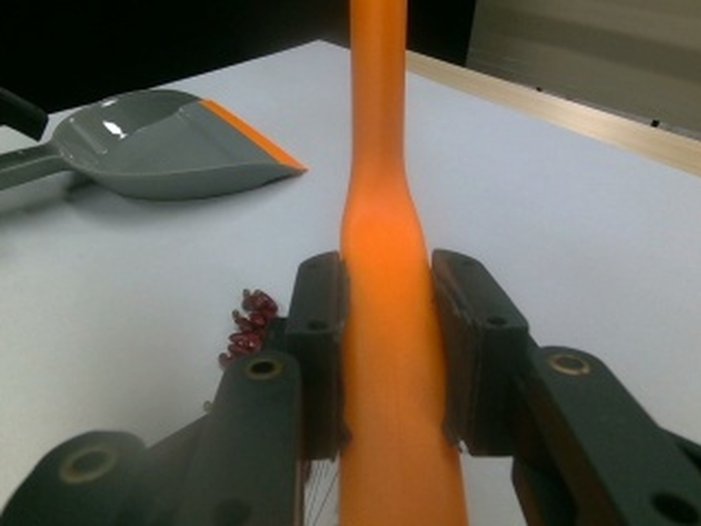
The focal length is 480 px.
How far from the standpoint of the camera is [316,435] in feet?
0.25

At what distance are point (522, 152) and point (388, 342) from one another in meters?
0.32

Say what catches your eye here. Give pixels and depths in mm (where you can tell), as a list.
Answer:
- dustpan [165, 136]: 410 mm
- beans [246, 323]: 240 mm
- brush handle [377, 132]

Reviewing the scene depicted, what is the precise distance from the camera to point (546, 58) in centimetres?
139.6

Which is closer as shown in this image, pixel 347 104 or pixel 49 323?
pixel 49 323

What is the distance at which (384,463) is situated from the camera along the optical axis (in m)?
0.07

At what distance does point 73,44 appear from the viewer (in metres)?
0.73

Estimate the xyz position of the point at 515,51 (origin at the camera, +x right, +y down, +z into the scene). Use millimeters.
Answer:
(505, -646, 1453)

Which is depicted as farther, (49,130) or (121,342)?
(49,130)

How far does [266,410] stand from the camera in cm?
6.0

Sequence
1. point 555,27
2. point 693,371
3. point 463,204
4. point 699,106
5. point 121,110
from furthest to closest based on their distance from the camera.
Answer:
point 555,27
point 699,106
point 121,110
point 463,204
point 693,371

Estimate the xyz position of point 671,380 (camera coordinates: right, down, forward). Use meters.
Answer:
(0.139, 0.051, 0.207)

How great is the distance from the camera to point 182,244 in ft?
0.97

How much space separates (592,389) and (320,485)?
138 millimetres

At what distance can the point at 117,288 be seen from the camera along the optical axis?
267 mm

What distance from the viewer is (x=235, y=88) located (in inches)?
19.63

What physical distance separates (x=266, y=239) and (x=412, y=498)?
0.24m

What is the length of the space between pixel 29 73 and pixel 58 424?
0.71 m
